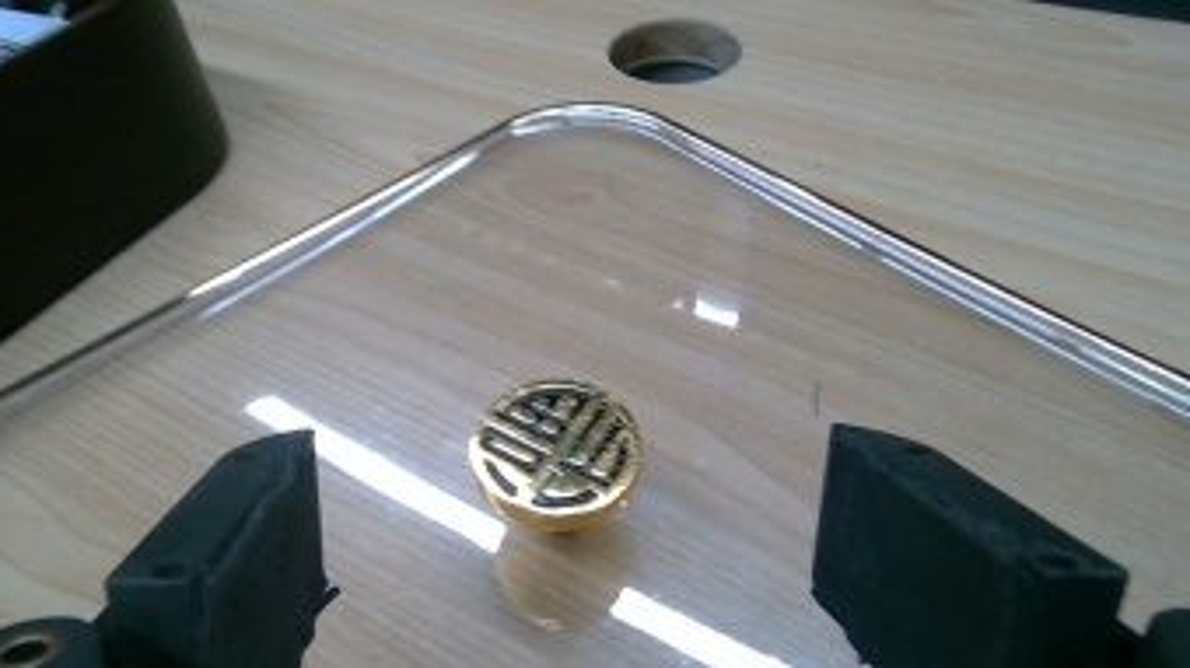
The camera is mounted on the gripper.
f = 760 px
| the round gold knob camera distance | 15 cm |
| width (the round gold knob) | 3 cm |
